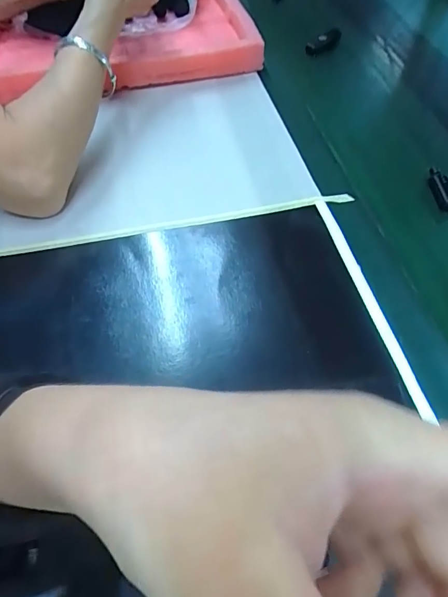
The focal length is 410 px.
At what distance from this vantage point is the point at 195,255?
36.7 centimetres

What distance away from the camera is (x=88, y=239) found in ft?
1.25

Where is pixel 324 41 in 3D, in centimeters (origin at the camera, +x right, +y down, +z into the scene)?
(14.8, -37.8, 60.7)

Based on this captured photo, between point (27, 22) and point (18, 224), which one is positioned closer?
point (18, 224)

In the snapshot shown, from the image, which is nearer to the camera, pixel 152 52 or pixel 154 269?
pixel 154 269

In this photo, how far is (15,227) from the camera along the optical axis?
0.40 m

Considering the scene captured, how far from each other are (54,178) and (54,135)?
0.04 m

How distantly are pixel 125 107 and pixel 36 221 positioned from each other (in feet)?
0.68

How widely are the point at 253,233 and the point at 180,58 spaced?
0.28 m

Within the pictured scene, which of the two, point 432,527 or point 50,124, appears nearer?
point 432,527

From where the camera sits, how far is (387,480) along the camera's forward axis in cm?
8.3

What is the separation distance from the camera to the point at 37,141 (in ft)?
1.18

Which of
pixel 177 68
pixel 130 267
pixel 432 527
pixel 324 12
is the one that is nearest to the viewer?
pixel 432 527

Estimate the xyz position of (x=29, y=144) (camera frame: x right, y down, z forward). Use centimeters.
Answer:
(-16.7, -13.2, 35.4)

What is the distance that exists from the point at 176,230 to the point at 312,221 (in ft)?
0.43

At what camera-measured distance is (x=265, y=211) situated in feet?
1.30

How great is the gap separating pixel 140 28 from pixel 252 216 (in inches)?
15.86

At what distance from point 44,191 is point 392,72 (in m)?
0.93

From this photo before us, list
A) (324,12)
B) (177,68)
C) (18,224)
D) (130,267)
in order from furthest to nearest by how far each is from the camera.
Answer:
1. (324,12)
2. (177,68)
3. (18,224)
4. (130,267)

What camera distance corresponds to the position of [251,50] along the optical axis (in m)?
0.53

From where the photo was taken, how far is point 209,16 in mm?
608

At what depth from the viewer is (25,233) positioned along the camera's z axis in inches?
15.48

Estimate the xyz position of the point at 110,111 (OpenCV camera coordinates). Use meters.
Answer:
(-0.142, -0.233, 0.514)
